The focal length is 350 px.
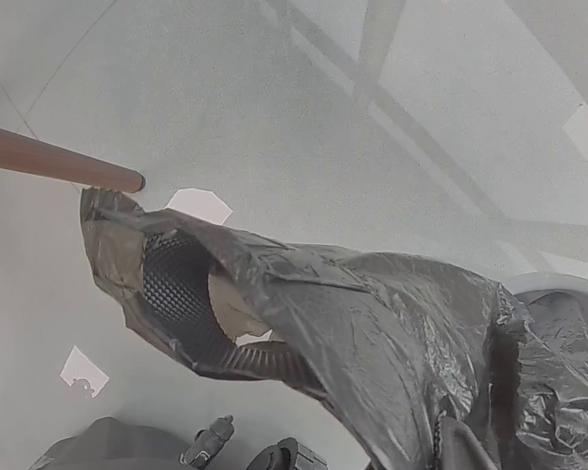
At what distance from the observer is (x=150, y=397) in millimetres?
463

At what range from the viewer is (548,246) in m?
0.390

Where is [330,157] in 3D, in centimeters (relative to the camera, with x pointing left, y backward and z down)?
(-4.1, -41.7, -9.3)

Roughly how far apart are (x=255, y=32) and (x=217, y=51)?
2.08 inches

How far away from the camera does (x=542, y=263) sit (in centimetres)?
39.4

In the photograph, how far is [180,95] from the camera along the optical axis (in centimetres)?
43.1

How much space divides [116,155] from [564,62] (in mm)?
625

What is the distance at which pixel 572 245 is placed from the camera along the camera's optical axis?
38.4cm

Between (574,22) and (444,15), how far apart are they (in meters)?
0.217

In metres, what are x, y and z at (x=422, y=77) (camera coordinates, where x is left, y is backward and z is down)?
(-0.150, -0.392, -0.202)

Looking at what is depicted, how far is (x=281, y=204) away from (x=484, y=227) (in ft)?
0.860

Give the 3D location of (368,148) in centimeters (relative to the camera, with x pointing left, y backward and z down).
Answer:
(-8.7, -41.0, -10.6)

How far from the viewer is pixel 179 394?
0.458 metres

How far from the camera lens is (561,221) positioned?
38.4cm

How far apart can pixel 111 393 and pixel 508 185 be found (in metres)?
0.616

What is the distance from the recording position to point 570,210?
380mm

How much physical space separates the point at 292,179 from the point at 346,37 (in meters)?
0.190

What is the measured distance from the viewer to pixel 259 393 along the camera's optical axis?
445 millimetres
